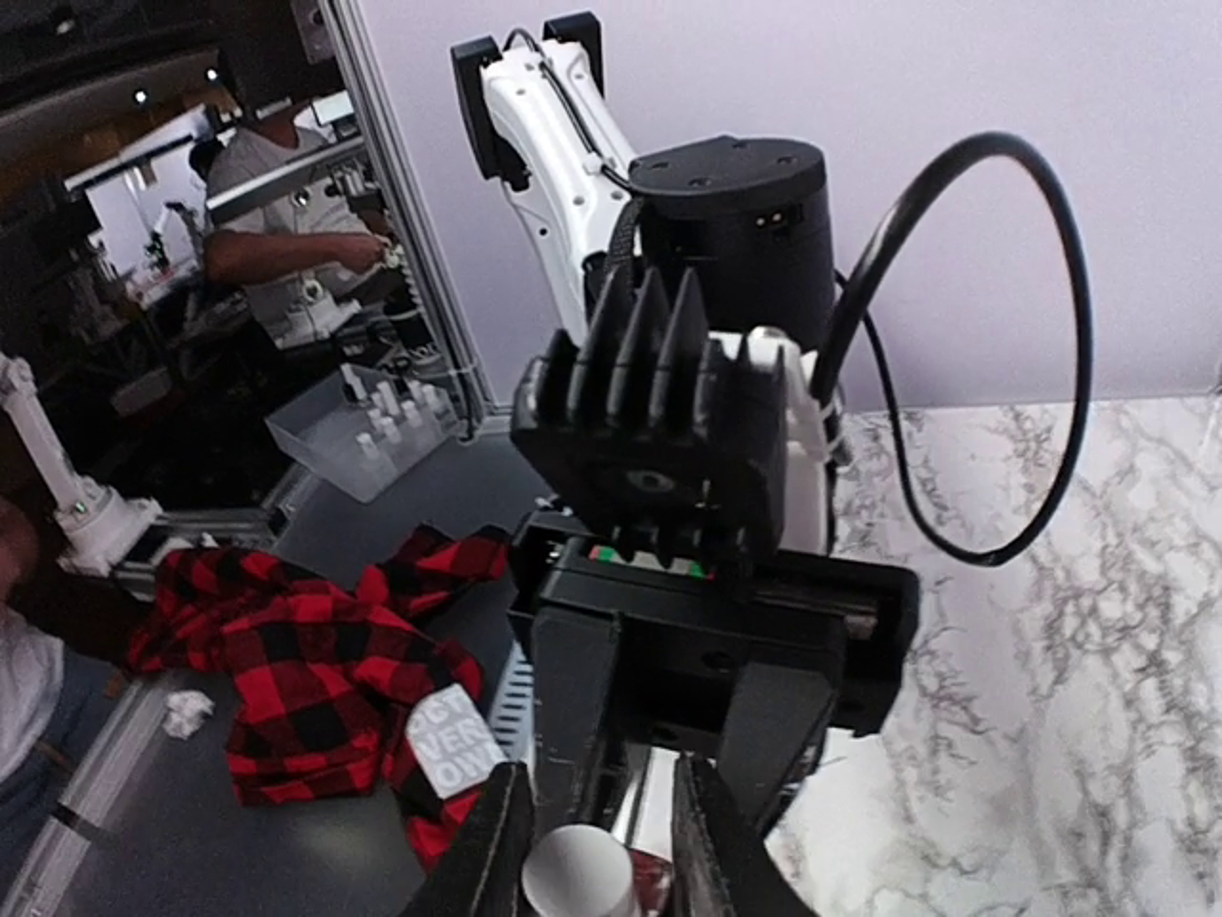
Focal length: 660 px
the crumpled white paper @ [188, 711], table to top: 2.1 cm.
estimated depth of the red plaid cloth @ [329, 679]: 47.5 cm.
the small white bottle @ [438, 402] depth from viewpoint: 82.0 cm.
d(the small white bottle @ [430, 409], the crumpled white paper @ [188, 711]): 46.0 cm.
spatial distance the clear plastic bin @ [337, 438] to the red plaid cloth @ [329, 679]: 49.6 cm.
